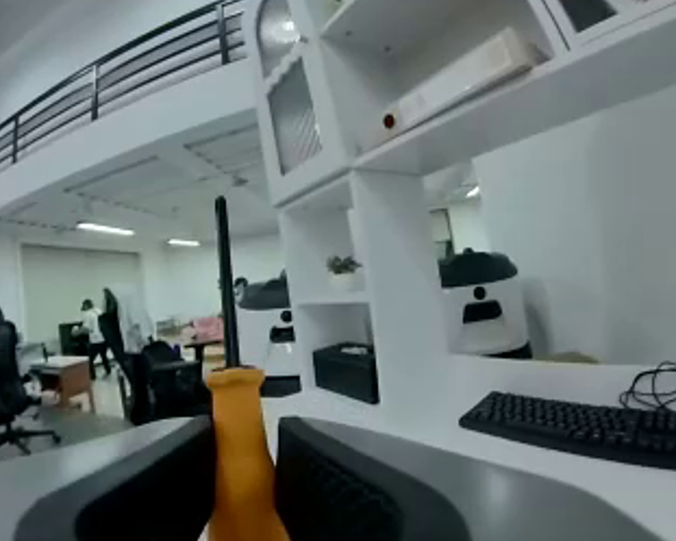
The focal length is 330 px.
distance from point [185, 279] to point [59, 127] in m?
3.77
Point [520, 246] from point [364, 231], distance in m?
1.20
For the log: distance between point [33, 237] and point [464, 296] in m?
6.26
